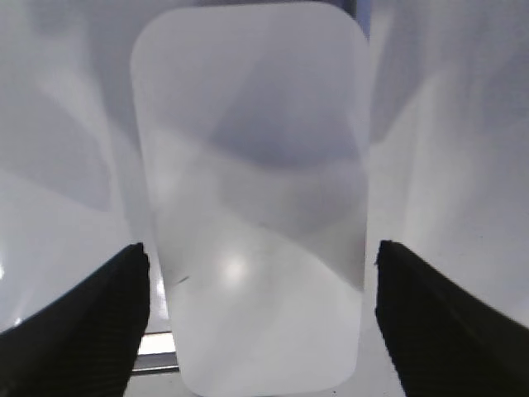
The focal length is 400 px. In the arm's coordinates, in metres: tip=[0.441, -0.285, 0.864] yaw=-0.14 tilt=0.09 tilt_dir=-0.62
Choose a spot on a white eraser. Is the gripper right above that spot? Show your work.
White eraser: pixel (252, 199)
Spot straight below the gripper: (260, 257)
Gap right in the image ≈ -0.003 m
Gap up in the image ≈ 0.018 m
Image right, in the arm's axes = (cos(yaw), sin(yaw)) = (cos(-0.14), sin(-0.14)) = (0.990, -0.140)
Image up, in the arm's axes = (-sin(yaw), cos(yaw)) = (0.140, 0.990)
Move = gap right × image right + gap up × image up = -0.003 × (0.990, -0.140) + 0.018 × (0.140, 0.990) = (0.000, 0.018) m
Target = tip + move = (0.441, -0.285) + (0.000, 0.018) = (0.441, -0.267) m
Distance to move = √(0.000² + 0.018²) = 0.018 m
Lined up (within 0.02 m)? 0.018 < 0.02, so yes
